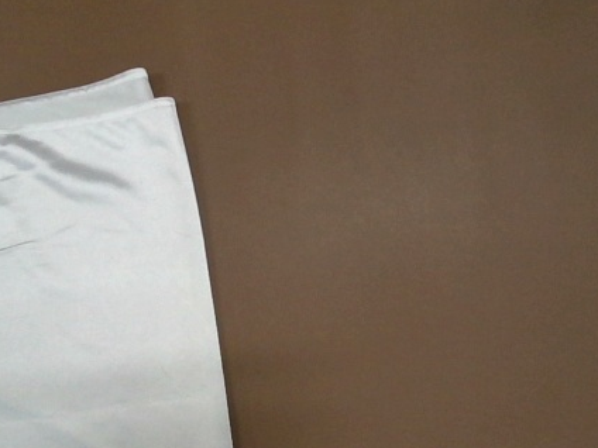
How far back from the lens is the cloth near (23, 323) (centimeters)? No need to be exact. 61 centimeters
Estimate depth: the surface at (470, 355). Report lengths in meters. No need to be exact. 0.61 meters
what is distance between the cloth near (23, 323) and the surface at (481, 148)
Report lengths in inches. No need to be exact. 22 inches
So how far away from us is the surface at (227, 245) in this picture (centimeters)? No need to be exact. 62 centimeters
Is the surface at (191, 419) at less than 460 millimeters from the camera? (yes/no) No
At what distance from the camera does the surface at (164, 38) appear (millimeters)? 639 millimeters
